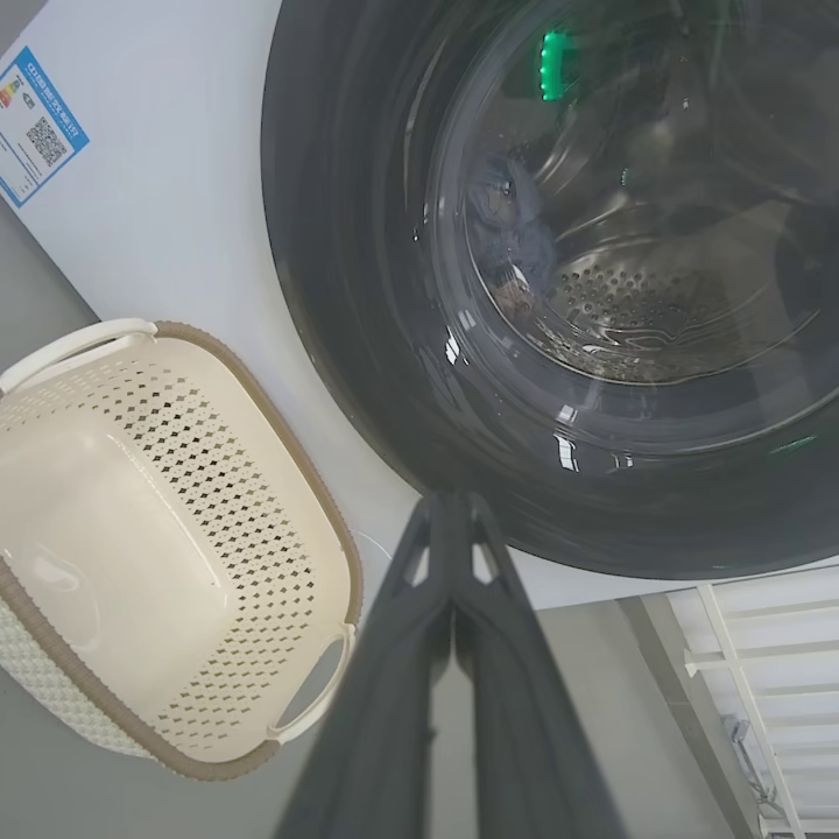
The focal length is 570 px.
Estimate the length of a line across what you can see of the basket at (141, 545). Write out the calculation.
Physical span ≈ 28.9 cm
Edges: (9, 369), (288, 740)
Span in the image = √((288 − 9)² + (740 − 369)²) = 464 px
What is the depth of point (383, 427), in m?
0.411
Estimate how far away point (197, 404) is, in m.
0.469
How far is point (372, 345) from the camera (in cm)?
38.1
